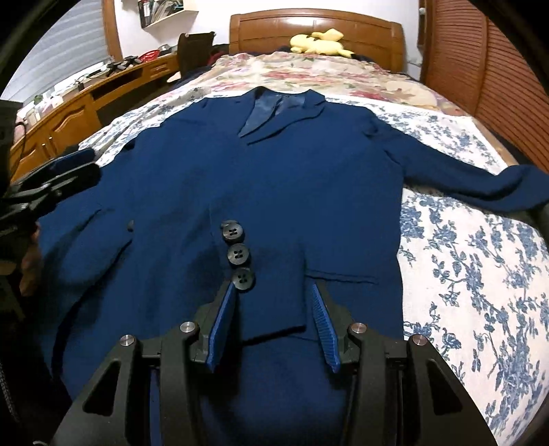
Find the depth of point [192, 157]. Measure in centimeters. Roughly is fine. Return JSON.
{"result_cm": 26}

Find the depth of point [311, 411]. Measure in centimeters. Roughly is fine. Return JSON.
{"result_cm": 8}

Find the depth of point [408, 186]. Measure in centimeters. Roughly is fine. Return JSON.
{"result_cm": 22}

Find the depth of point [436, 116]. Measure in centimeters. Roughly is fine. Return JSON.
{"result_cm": 39}

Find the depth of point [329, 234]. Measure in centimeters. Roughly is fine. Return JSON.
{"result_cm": 16}

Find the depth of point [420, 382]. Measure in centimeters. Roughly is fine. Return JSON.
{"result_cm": 4}

